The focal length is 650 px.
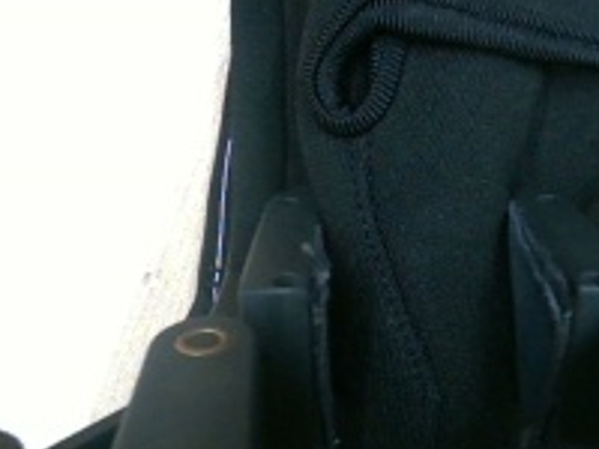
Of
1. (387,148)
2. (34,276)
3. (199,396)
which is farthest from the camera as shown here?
(34,276)

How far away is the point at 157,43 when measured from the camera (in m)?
0.119

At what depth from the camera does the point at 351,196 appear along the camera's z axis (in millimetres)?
85

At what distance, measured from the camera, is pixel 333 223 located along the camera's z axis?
0.087 metres

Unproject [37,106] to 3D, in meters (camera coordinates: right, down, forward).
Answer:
(-0.046, -0.021, 0.121)

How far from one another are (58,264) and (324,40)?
6.5 centimetres

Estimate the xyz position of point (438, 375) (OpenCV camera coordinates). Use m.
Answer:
(0.019, 0.021, 0.087)

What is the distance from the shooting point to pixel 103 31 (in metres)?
0.120

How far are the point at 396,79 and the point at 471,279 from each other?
0.029m

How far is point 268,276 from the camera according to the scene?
3.02 inches

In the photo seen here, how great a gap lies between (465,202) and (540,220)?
10 millimetres

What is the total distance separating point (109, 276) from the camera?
0.117 meters

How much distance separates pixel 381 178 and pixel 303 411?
3.1 centimetres

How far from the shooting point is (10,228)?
120 mm

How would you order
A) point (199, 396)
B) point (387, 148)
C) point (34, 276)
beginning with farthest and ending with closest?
1. point (34, 276)
2. point (387, 148)
3. point (199, 396)

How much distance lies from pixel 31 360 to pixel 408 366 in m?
0.069

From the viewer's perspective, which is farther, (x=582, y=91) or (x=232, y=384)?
(x=582, y=91)

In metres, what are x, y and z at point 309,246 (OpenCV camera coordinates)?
(0.002, 0.003, 0.082)

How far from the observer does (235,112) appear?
4.45 inches

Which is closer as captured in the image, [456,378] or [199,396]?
[199,396]

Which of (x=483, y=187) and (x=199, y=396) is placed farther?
(x=483, y=187)

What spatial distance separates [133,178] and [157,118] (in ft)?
0.037

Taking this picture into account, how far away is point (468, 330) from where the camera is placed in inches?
3.42
